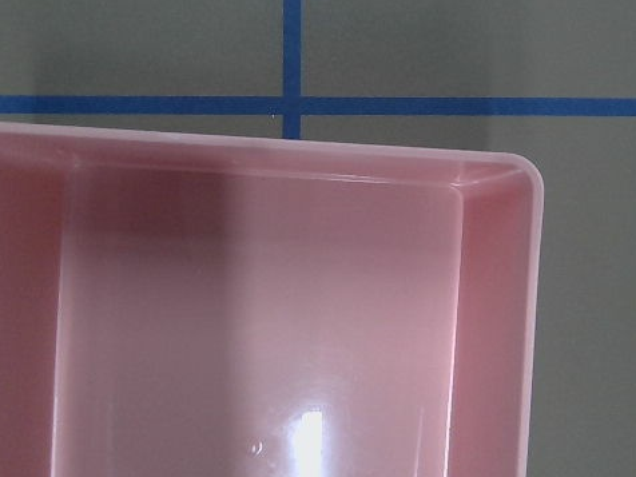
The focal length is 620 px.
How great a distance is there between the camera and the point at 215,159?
0.993 ft

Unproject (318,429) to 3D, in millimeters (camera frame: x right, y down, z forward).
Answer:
(1, 108, 355)

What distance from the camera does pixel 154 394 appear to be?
357 millimetres

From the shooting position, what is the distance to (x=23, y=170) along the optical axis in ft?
1.016

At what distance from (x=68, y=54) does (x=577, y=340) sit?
33.0 cm

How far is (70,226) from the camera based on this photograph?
35.2cm

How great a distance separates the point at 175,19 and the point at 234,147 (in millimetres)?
132

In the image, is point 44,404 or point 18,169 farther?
point 44,404

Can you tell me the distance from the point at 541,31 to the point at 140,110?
230 mm

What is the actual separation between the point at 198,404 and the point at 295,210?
122 mm

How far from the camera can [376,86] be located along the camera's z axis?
1.128 feet

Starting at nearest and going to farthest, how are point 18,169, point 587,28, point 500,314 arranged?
point 500,314 < point 18,169 < point 587,28

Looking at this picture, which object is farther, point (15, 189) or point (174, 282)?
point (174, 282)

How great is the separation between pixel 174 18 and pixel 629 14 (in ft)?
0.844

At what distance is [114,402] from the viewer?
1.177 feet

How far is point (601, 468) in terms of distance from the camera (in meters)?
0.354

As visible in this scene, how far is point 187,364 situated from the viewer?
35.6 cm

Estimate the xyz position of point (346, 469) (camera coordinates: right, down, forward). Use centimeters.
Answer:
(1.7, 13.1, 35.6)

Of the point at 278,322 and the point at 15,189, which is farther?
the point at 278,322

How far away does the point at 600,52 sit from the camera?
0.337 m

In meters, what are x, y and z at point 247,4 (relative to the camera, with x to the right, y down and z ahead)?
(-0.039, -0.131, 0.343)

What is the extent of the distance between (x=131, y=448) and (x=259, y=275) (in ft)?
0.397

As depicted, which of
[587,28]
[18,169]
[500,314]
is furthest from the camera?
[587,28]
